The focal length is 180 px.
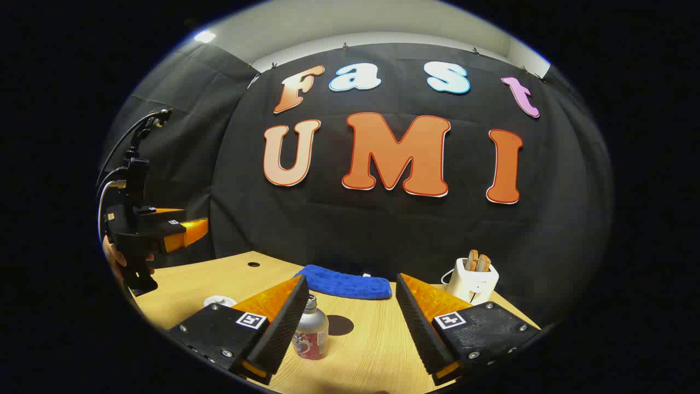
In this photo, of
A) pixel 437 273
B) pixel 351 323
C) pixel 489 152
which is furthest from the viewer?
pixel 437 273

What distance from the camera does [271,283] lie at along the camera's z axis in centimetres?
49.4

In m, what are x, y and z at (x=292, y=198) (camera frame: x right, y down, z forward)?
(-0.244, -0.016, 0.690)

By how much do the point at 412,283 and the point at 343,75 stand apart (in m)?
0.907

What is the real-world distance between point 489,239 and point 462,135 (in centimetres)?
39.9

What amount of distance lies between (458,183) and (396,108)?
36.2 cm

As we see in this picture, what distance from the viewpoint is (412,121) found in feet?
1.692

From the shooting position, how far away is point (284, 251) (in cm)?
71.4

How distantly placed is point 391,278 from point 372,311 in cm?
21.3

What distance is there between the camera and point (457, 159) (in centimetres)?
47.2

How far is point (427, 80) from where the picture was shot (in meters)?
0.500

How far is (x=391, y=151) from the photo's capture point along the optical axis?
0.536 metres

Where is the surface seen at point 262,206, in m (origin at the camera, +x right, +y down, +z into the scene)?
(-0.414, 0.025, 0.742)

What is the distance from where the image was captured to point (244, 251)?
78.2 centimetres

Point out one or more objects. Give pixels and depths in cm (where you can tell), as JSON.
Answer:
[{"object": "bottle", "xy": [310, 335]}, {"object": "dark round coaster", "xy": [340, 325], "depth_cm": 31.7}, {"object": "lid", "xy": [219, 301]}]

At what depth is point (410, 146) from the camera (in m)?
0.516

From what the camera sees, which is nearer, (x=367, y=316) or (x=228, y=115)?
(x=367, y=316)

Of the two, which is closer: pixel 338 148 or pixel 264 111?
pixel 338 148
